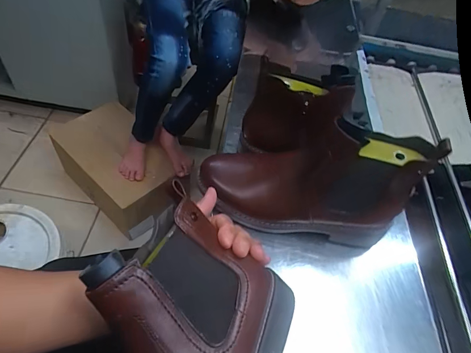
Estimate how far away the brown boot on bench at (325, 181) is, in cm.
42.4
